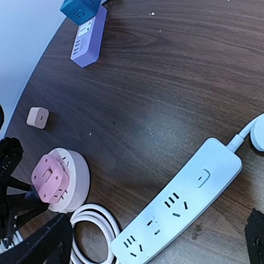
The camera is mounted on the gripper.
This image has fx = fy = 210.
Tell me if the tool tip is pointed at the white power strip at pixel (177, 210) with no more than 3.6 cm of miss. Yes or no?
Answer:
No.
camera to the white power strip at pixel (177, 210) distance pls
Answer:
Approx. 18.7 cm.
What is the lateral distance, with direction, from the gripper tips to the plug at pixel (50, 178)?
Answer:
15.2 cm left.
How much further along its pointing direction must the tool tip go to reach the level of the plug at pixel (50, 178)?
Answer:
Approx. 14.1 cm.
how far till the fingertips are even with the small pink adapter at pixel (38, 118)
Answer:
Approx. 28.2 cm.
